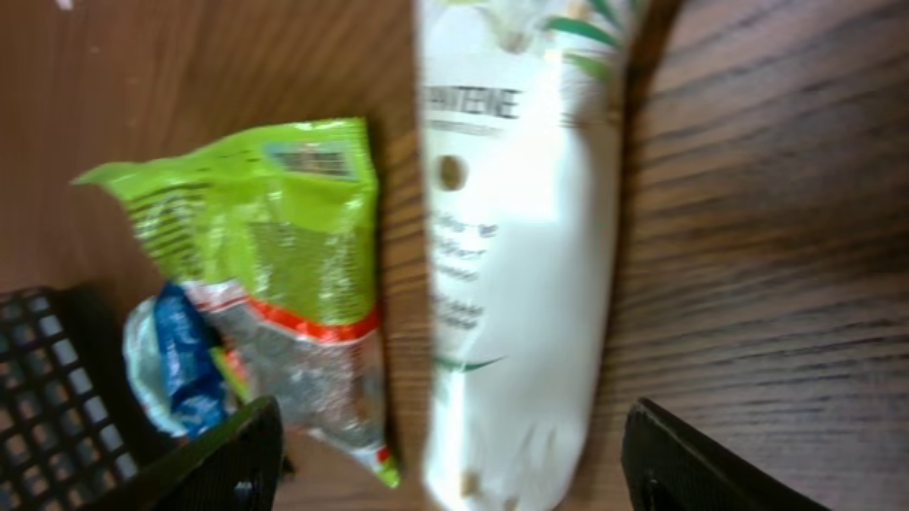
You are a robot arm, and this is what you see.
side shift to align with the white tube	0.7 inches right.
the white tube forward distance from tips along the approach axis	1.2 inches.
